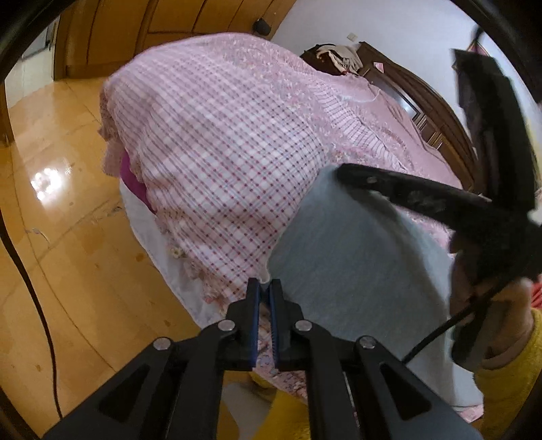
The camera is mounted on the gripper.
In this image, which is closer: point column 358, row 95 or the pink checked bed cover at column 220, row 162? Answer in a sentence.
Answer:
The closer one is the pink checked bed cover at column 220, row 162.
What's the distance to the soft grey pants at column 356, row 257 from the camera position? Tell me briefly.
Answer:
Estimated at 14.4 cm.
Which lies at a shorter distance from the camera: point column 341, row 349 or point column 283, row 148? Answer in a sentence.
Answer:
Point column 341, row 349 sits closer.
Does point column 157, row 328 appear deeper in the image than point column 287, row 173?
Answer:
Yes.
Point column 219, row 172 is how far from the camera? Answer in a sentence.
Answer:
I'd estimate 14.9 cm.
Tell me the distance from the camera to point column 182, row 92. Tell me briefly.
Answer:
Approximately 15.0 cm.
